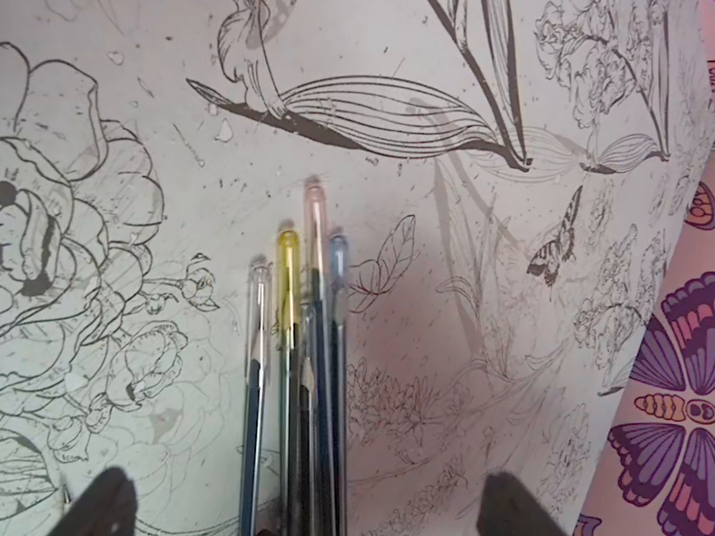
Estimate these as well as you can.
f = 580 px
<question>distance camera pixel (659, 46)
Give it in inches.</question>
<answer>Seen from the camera, pixel (659, 46) lies at a depth of 20.8 in.</answer>
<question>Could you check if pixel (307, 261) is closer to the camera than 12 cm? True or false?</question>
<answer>False</answer>
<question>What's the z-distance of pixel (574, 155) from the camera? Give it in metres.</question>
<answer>The distance from the camera to pixel (574, 155) is 0.452 m.</answer>
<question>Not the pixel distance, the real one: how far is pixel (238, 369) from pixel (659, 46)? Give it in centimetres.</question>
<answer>The Euclidean distance from pixel (238, 369) to pixel (659, 46) measures 48.6 cm.</answer>
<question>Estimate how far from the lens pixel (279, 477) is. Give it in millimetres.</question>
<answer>The range from the camera to pixel (279, 477) is 289 mm.</answer>
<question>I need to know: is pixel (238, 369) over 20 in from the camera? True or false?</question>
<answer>False</answer>
